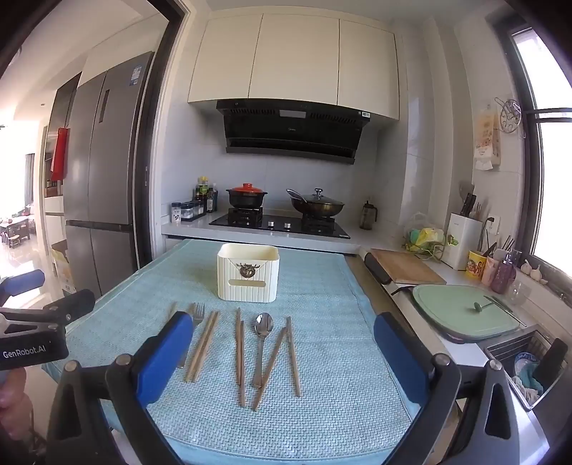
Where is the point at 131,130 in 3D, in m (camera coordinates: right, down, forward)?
(-0.789, -0.613, 0.825)

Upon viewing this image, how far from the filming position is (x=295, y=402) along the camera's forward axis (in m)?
0.287

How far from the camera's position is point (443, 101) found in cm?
73.1

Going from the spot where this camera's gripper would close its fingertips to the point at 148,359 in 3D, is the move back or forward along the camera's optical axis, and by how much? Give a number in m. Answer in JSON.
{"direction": "back", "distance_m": 0.059}

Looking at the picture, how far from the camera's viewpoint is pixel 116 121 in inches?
31.84

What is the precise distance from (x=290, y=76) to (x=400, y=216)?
38.40 inches

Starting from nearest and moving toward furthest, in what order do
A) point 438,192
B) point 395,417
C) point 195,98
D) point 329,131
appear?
point 395,417
point 438,192
point 195,98
point 329,131

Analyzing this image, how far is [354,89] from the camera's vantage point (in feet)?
3.100

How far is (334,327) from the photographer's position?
1.621ft

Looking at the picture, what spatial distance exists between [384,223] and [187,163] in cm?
126.5

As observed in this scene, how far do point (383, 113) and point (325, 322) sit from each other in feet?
3.755

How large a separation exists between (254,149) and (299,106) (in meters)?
0.455

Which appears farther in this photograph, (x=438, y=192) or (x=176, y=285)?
(x=438, y=192)

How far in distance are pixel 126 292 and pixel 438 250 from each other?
4.101ft

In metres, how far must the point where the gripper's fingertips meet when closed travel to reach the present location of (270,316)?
0.372

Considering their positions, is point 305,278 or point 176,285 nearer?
point 176,285

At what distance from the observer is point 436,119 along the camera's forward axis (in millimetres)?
831

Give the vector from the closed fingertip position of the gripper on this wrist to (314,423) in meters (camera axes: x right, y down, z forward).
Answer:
(0.046, 0.225, 0.117)

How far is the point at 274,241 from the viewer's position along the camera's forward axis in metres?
1.017

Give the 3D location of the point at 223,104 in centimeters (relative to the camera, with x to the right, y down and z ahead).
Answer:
(-33.4, -80.3, 101.7)

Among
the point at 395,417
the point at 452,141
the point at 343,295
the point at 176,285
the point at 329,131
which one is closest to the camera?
the point at 395,417

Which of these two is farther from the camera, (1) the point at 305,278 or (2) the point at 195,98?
(2) the point at 195,98

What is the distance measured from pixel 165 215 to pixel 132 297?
0.671 m

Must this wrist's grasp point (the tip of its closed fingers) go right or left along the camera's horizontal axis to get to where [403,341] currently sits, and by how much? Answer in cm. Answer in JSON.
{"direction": "right", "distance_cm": 5.4}

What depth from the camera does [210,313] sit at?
0.501 metres

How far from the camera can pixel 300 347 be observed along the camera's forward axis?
423 mm

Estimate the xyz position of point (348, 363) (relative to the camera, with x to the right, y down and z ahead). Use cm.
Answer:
(13.1, 22.9, 37.8)
